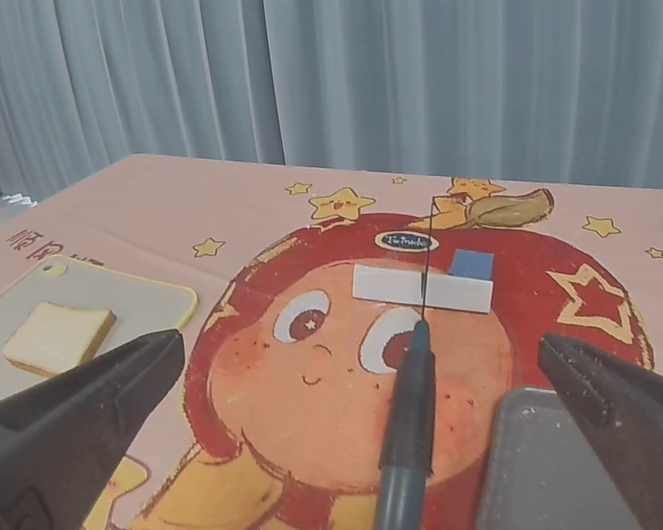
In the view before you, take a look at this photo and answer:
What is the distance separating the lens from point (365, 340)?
295mm

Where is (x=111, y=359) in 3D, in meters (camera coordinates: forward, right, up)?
(0.083, -0.050, -0.024)

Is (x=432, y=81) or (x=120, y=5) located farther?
(x=120, y=5)

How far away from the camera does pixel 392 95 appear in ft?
3.050

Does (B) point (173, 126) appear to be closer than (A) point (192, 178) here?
No

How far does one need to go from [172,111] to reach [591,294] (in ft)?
4.703

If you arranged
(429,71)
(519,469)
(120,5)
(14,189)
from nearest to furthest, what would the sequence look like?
(519,469), (429,71), (120,5), (14,189)

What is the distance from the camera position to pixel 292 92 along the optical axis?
0.988 metres

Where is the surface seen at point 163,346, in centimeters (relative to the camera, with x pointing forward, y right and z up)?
(9.6, -4.2, -2.2)

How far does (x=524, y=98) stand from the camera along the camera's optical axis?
0.777 m

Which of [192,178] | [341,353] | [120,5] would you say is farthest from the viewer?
[120,5]

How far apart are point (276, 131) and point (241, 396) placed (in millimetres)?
988

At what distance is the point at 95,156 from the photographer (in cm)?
166.4

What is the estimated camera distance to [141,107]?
132.5 cm

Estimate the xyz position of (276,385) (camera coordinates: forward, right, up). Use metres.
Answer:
(0.274, -0.039, -0.086)

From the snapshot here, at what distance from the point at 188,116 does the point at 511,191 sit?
119.6 cm

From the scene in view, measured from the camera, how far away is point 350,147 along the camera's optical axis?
3.425 ft

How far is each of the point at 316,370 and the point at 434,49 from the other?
819 mm

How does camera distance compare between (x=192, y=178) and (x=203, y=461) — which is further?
(x=192, y=178)

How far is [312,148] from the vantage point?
43.17 inches

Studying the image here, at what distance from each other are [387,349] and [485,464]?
106mm

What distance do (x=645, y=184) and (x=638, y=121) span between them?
0.565ft

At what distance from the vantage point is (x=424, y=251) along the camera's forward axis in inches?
14.64
